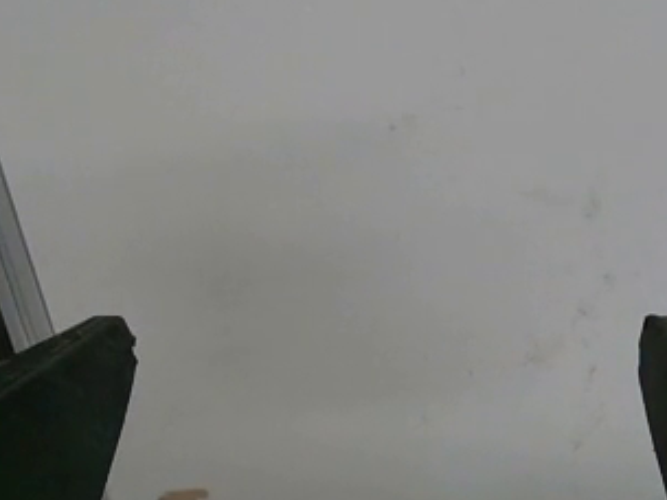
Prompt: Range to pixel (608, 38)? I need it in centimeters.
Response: Maybe 35.2 cm.

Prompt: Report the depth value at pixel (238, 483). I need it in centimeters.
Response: That's 47.0 cm.

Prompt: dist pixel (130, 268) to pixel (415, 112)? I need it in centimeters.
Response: Just about 16.6 cm.

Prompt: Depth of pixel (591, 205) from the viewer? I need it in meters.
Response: Around 0.376 m.

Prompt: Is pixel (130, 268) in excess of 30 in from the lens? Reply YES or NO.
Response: NO.

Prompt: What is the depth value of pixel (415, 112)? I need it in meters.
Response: About 0.382 m from the camera.

